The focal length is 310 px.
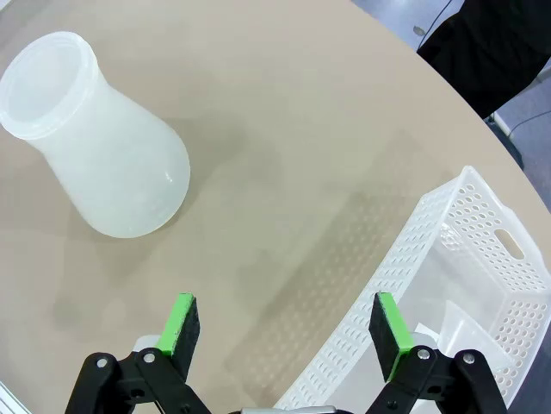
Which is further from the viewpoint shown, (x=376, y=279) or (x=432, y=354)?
(x=376, y=279)

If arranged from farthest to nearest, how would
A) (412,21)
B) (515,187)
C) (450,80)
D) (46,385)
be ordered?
(412,21)
(450,80)
(515,187)
(46,385)

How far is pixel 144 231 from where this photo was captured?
0.24m

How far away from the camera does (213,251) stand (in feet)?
0.85

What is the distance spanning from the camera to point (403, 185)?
0.30m

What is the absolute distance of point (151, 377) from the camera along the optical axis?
87 millimetres

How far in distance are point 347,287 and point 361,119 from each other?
0.17m

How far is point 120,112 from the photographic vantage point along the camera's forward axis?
0.438 feet

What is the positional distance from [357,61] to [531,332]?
0.36 metres

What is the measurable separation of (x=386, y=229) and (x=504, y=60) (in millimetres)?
689

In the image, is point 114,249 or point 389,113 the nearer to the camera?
point 114,249

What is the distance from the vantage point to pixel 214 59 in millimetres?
281

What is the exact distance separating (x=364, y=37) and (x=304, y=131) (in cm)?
15.4

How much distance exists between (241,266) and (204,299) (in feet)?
0.14

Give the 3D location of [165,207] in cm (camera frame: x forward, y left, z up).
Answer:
(22.8, 8.5, 0.4)

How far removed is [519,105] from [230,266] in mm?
1973

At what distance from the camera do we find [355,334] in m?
0.22

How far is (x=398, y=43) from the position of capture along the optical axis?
1.082ft

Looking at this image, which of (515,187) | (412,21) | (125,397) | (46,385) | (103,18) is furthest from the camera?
(412,21)

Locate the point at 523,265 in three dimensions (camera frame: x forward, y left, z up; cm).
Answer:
(26.5, -27.2, -5.8)

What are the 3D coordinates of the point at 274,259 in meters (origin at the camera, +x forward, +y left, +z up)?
(0.267, 0.003, -0.040)

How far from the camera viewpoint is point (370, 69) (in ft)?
1.03

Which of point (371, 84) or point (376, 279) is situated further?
point (371, 84)
